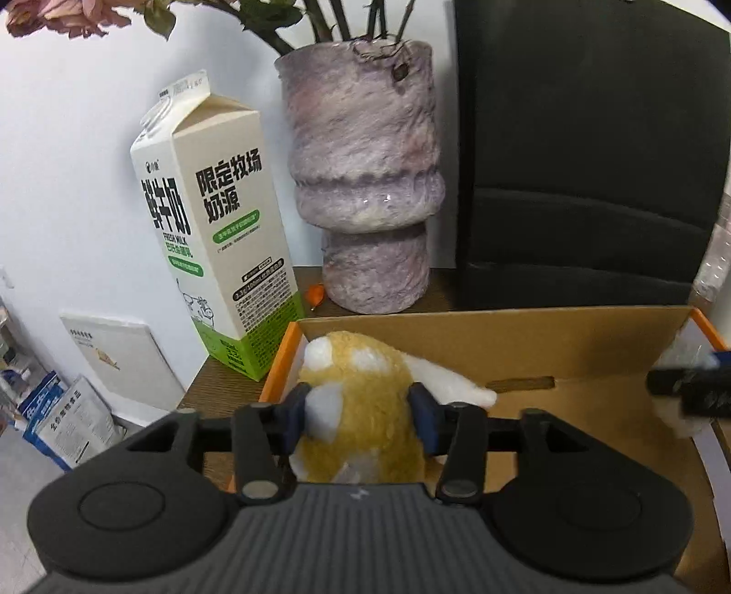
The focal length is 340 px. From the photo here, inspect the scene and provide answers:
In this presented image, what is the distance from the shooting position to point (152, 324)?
23.60 inches

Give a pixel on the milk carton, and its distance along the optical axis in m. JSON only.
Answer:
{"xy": [215, 256], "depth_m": 0.203}

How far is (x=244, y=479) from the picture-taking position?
0.06 metres

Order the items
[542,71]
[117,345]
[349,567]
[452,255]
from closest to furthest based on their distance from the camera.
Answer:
[349,567] → [542,71] → [452,255] → [117,345]

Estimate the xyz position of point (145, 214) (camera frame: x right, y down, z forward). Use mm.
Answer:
(-337, -143, 440)

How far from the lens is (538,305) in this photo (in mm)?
281

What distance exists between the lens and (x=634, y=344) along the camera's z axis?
20.6 centimetres

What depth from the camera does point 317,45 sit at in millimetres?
177

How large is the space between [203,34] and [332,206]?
292 mm

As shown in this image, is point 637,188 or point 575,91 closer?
point 575,91

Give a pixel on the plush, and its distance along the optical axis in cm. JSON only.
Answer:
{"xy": [361, 411], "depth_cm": 12.4}

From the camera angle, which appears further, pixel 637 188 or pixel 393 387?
pixel 637 188

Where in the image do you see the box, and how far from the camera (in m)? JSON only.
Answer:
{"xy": [571, 334], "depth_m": 0.209}

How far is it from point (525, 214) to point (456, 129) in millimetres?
126

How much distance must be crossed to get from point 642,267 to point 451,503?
0.31 metres

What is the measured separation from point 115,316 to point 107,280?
0.11 metres

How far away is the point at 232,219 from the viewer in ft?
0.68

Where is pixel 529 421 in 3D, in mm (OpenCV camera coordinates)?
(49, 34, 87)

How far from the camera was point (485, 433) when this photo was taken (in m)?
0.08

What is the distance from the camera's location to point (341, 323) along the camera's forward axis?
22.1 centimetres
